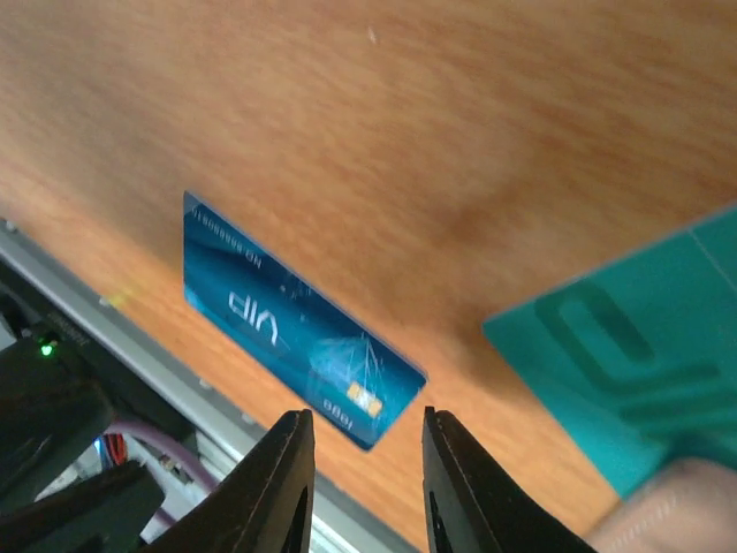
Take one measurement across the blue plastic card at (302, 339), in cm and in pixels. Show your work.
Physical span ≈ 8.5 cm
Edges: (185, 248), (399, 415)
Apparent span = √((399 − 185)² + (415 − 248)²) = 271 px
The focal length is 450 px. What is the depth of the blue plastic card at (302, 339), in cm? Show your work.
Depth = focal length × physical span ÷ apparent span = 450 × 8.5 ÷ 271 = 14.1 cm
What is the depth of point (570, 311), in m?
0.079
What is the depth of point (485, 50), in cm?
6.5
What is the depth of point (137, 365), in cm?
24.4
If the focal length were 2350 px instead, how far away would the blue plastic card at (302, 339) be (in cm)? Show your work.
Depth = focal length × physical span ÷ apparent span = 2350 × 8.5 ÷ 271 = 73.7 cm
